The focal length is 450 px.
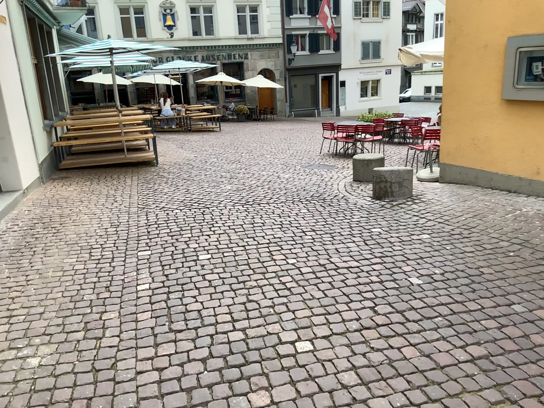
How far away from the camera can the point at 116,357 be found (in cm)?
248

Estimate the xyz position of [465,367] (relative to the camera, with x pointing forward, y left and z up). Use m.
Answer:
(2.26, -0.99, -0.82)

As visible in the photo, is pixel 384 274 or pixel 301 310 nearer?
pixel 301 310

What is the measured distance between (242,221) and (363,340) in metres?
2.55

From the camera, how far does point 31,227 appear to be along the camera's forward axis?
16.2 ft

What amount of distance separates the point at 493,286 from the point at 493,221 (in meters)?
1.77

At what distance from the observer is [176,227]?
4.72 m

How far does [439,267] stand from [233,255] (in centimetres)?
168

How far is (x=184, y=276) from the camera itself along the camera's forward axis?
352 cm

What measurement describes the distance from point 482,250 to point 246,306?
215 cm

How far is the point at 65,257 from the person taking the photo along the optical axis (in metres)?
3.98

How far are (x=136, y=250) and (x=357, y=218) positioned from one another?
2.32 meters

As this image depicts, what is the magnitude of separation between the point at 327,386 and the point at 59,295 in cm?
209

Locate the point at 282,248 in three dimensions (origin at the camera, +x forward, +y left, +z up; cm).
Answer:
(403, -14, -40)

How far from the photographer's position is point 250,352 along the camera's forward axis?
2473 millimetres

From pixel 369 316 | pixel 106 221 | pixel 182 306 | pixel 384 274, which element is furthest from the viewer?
pixel 106 221

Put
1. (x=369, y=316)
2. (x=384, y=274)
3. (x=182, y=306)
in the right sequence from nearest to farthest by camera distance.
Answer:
(x=369, y=316) < (x=182, y=306) < (x=384, y=274)

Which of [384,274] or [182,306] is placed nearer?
[182,306]

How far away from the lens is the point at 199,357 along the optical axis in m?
2.45

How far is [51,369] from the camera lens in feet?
7.75

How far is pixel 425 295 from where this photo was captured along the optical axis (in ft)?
9.98

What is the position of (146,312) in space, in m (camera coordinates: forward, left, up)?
(2.97, 0.79, -0.71)

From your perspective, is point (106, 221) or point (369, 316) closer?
point (369, 316)
